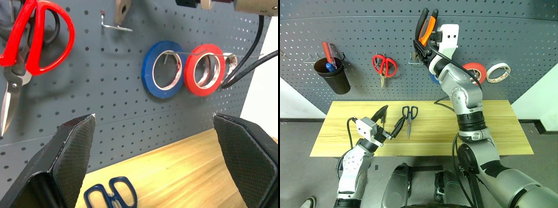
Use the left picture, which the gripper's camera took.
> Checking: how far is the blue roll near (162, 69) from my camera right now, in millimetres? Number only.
354
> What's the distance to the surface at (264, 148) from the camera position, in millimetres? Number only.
64
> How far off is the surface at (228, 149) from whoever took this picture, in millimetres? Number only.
87
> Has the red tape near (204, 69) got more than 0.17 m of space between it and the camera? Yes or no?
yes
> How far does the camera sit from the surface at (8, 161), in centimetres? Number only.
26.4
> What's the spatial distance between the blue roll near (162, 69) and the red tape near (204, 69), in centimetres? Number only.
12.9
